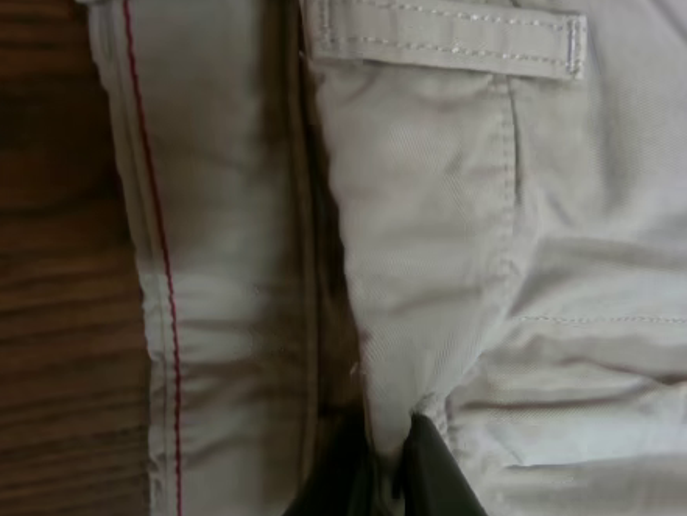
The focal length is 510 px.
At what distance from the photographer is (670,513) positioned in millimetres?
176

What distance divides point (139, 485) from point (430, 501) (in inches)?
4.06

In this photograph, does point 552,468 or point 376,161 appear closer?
point 376,161

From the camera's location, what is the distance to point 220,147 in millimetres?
118

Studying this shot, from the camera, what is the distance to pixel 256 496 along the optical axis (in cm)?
14.1

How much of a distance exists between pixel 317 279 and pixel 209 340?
31 mm

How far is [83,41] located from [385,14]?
6.3cm

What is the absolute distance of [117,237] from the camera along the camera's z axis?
4.65 inches

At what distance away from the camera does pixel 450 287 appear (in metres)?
0.130

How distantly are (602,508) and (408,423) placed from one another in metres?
0.131

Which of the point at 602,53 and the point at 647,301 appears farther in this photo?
the point at 647,301

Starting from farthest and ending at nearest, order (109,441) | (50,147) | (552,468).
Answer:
(552,468) → (109,441) → (50,147)

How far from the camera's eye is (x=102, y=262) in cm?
11.9

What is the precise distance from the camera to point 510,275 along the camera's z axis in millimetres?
137

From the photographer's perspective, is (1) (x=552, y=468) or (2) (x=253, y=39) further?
(1) (x=552, y=468)

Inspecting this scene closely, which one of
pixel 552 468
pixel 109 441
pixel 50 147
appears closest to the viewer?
pixel 50 147

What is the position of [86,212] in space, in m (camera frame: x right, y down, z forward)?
(-0.056, -0.010, 0.116)

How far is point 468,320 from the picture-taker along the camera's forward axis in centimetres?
13.3

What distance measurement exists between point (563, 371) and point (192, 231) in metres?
0.114

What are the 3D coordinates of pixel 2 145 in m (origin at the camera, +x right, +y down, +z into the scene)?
(-0.070, -0.023, 0.110)

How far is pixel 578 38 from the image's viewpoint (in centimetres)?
12.3

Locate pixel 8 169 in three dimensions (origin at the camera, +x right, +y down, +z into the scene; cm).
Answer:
(-6.9, -1.9, 11.1)

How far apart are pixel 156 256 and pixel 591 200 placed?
0.115 m
